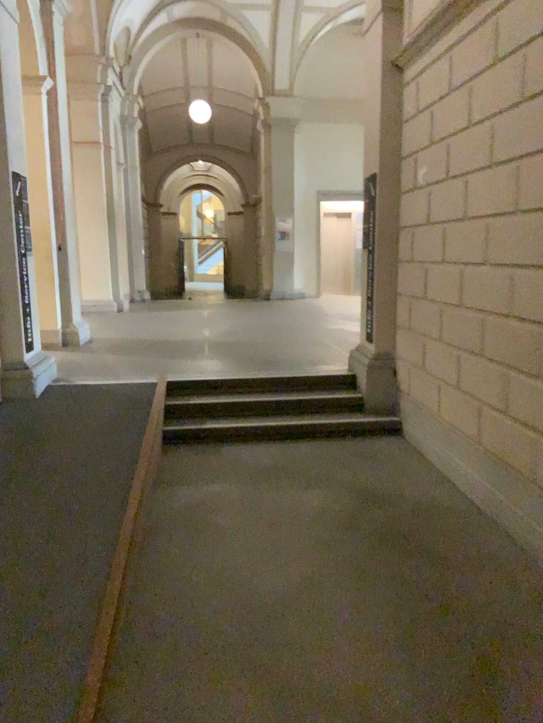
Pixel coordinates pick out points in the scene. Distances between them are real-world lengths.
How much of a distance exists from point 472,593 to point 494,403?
1.16m

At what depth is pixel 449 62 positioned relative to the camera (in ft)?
13.0

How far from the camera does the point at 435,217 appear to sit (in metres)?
4.30

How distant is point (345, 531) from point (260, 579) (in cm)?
69

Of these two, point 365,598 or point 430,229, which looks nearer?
point 365,598

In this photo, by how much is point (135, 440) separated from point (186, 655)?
2010 millimetres

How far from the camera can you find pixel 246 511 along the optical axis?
3697mm

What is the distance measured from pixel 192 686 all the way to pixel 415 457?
9.53 ft

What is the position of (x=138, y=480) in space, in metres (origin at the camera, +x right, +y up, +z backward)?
(-0.80, -0.77, -3.66)

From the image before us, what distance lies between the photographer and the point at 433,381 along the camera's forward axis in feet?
14.7

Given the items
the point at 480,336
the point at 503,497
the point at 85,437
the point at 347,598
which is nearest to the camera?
the point at 347,598

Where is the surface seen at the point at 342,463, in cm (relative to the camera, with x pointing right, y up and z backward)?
(54, -83, -457)

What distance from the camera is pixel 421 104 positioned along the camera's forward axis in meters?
4.52

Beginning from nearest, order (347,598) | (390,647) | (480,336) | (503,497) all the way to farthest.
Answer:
(390,647), (347,598), (503,497), (480,336)

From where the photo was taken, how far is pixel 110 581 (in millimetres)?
2693

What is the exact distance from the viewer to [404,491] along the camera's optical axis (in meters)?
3.99

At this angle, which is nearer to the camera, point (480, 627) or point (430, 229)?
point (480, 627)

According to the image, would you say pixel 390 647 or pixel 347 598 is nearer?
pixel 390 647

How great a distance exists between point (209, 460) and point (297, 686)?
2507 mm

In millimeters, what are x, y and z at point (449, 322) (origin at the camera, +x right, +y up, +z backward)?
(1225, 216, -4129)

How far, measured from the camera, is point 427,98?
439 centimetres

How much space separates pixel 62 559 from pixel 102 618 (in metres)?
0.52

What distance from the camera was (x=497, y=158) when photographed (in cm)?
335
